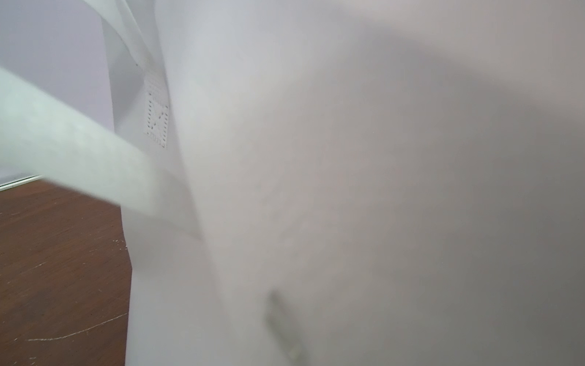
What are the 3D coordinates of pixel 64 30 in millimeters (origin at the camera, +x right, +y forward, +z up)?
(-328, 376, 203)

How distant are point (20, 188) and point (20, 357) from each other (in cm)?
25.8

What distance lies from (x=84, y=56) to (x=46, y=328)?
0.374m

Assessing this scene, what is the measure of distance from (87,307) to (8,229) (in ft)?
0.544

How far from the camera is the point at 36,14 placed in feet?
1.141

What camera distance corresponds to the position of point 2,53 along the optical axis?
1.094 ft

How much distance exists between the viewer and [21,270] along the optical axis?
264mm

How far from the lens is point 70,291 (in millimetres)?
256

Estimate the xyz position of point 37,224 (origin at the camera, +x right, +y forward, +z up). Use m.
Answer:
(-0.337, 0.316, -0.051)

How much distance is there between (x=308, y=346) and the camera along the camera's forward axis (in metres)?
0.088

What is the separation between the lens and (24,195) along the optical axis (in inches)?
13.72

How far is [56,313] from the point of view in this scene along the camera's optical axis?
236 mm

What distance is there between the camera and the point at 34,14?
1.137ft

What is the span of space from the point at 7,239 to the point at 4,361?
6.07 inches

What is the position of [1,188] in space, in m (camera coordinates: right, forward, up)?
(-0.419, 0.350, -0.008)

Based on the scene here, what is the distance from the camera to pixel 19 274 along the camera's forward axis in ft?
0.854
